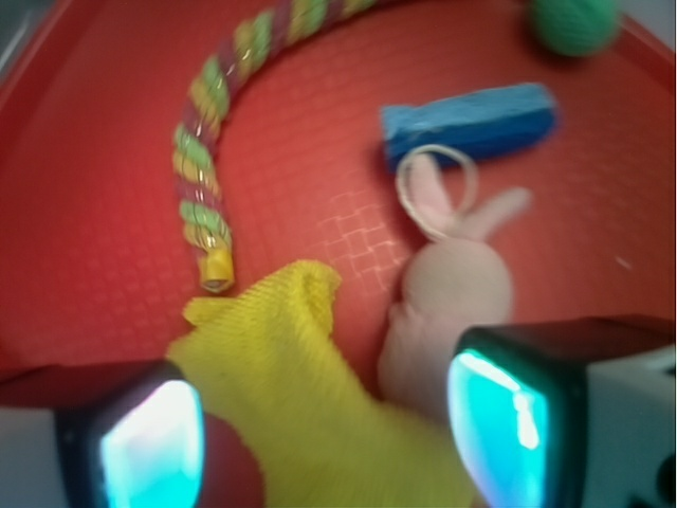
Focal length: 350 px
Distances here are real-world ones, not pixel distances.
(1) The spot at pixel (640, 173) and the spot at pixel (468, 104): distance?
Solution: About 91 millimetres.
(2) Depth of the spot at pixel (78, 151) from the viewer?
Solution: About 156 millimetres.
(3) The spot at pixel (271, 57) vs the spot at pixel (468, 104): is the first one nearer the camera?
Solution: No.
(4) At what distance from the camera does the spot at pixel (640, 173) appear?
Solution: About 138 millimetres.
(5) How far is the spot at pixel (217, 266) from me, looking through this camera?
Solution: About 126 millimetres.
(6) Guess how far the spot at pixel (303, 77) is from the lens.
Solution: About 153 millimetres.
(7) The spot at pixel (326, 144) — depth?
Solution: About 148 millimetres.
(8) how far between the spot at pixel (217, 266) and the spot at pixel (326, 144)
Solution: About 68 millimetres.
